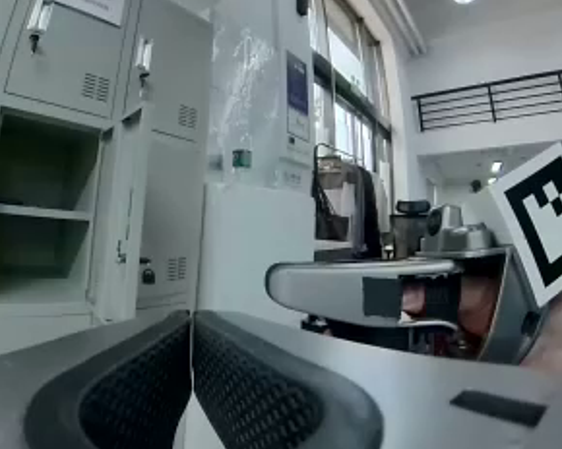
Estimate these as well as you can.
Query: Looking at this photo, is point (109,165) farther from the camera than point (398,89)?
Result: No.
Query: Looking at this photo, is point (392,14) farther from the camera than point (314,55)?
Result: Yes.
Query: Looking at this photo, is point (283,360) farther from the camera than point (386,113)?
Result: No.
Query: How far away does point (388,22) sit from the point where this was shot?
Result: 4.96m, roughly.
